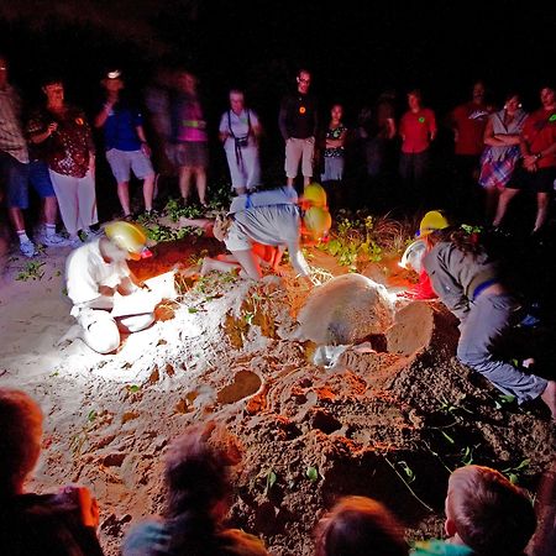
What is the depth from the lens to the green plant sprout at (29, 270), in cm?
612.1
